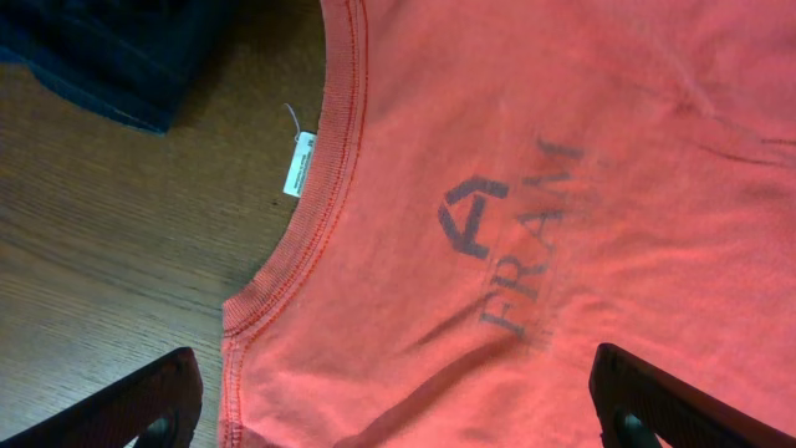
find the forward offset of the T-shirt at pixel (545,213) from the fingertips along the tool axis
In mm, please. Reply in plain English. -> Measured along the approach axis, the fingertips are short of the T-shirt at pixel (545,213) by 105 mm.
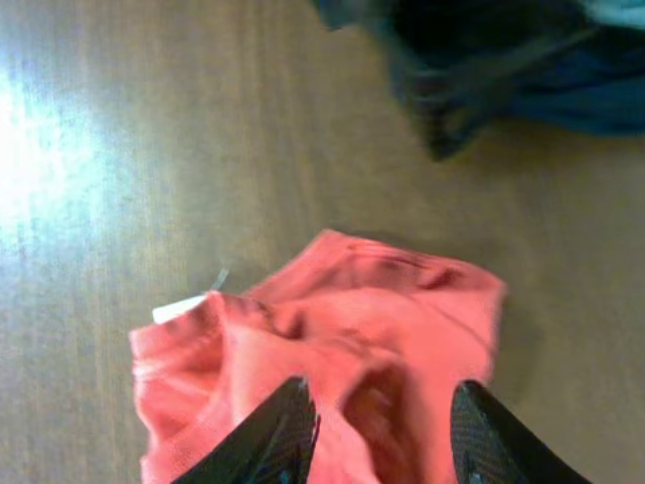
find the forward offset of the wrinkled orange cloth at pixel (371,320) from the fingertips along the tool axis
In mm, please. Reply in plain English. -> Measured along the approach axis, the fingertips are short of the wrinkled orange cloth at pixel (371,320) by 105 mm.
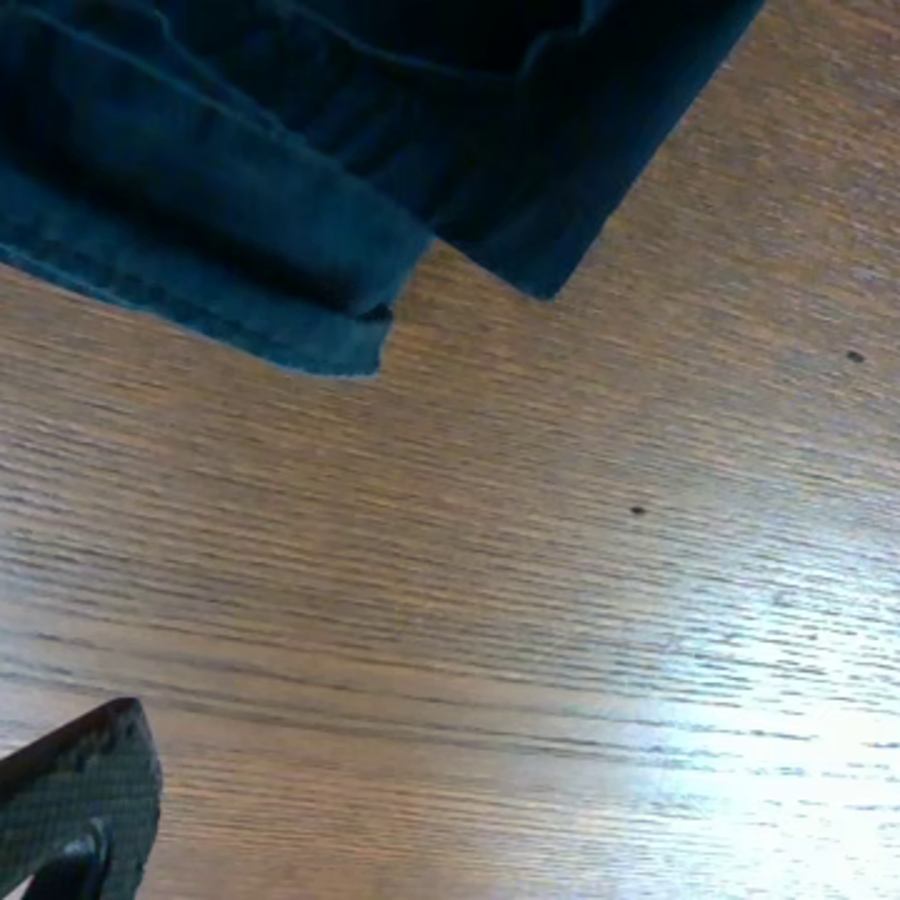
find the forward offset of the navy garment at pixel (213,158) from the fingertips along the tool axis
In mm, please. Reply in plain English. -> Measured along the approach axis, the fingertips are short of the navy garment at pixel (213,158) by 35 mm.
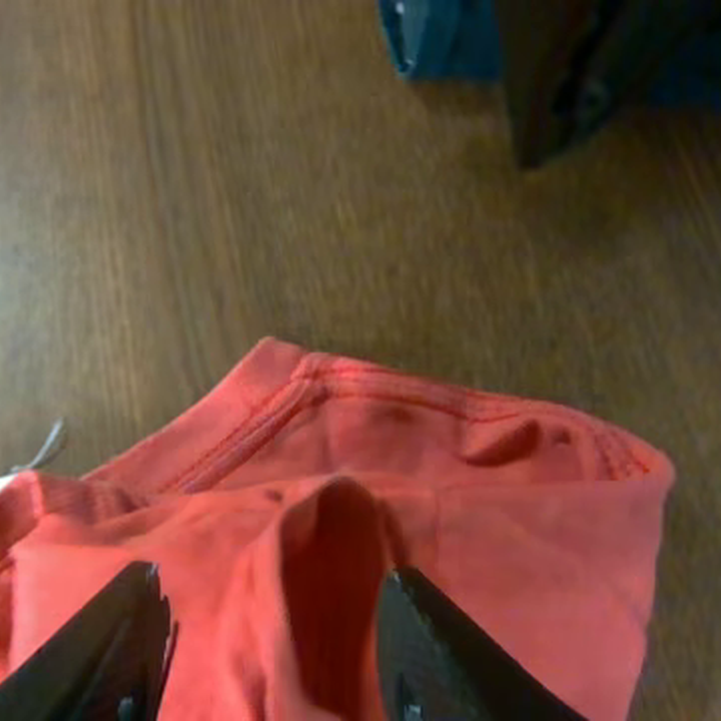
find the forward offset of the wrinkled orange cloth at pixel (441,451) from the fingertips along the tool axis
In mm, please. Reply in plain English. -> Measured along the approach axis, the fingertips are short of the wrinkled orange cloth at pixel (441,451) by 78 mm.
